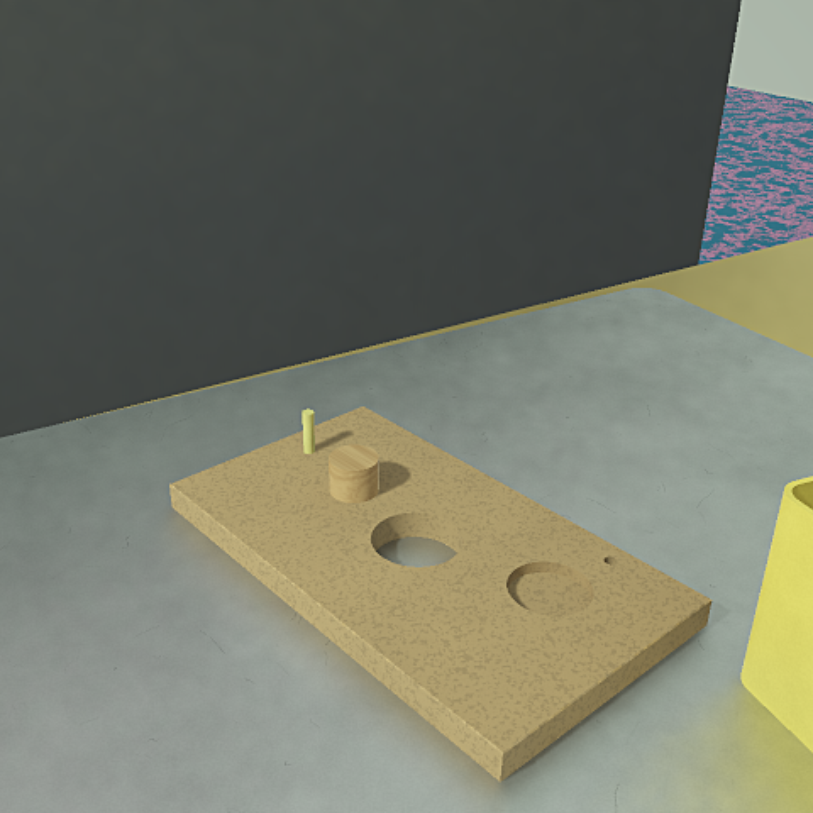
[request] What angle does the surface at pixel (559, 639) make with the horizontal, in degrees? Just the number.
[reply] 0
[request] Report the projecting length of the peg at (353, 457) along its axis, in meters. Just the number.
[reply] 0.016
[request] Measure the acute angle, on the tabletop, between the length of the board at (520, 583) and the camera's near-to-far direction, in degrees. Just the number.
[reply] 43
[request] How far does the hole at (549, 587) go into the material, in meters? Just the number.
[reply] 0.005
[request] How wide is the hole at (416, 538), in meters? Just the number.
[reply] 0.037
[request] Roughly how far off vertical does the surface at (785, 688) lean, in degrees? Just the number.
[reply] 0
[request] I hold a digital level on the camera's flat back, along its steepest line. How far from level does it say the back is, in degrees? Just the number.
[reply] 62
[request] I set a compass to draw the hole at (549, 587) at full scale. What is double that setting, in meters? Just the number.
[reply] 0.032
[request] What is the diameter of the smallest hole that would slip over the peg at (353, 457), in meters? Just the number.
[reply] 0.022
